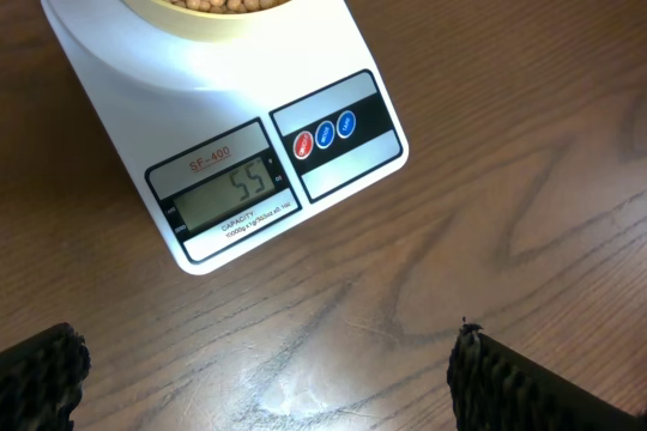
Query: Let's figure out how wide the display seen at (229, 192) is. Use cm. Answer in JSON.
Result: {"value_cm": 1.9}
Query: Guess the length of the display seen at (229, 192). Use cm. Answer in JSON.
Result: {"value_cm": 5.1}
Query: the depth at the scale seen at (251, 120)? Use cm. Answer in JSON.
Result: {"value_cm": 20.8}
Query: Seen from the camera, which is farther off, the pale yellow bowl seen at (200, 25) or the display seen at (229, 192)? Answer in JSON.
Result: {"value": "display"}
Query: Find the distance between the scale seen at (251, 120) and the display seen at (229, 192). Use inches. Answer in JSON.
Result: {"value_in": 1.6}
